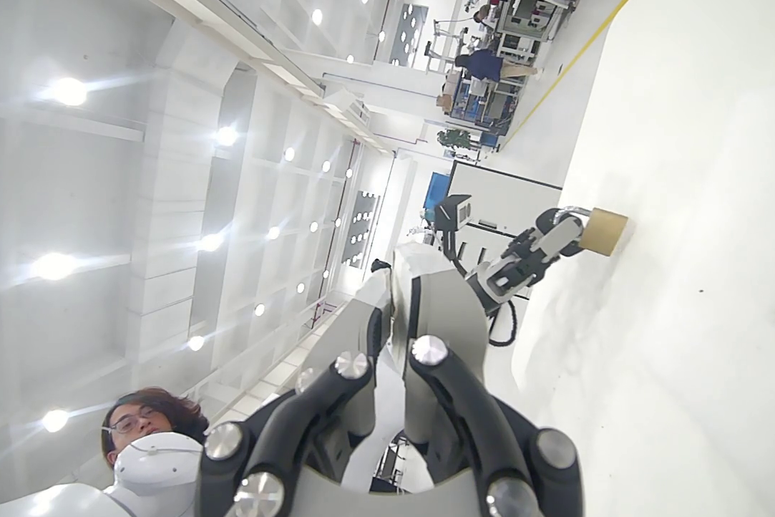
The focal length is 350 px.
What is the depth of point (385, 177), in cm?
599.9
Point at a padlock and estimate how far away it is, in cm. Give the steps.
Location: (607, 231)
Endpoints: (597, 252), (610, 211)
Size in pixels = √((610 - 597)² + (252 - 211)²) = 43 px
Real size ≈ 4.1 cm
Depth = focal length · real size / size in pixels = 350 · 4.1 / 43 = 33.4 cm
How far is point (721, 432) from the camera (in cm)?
16.7
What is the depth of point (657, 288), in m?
0.256
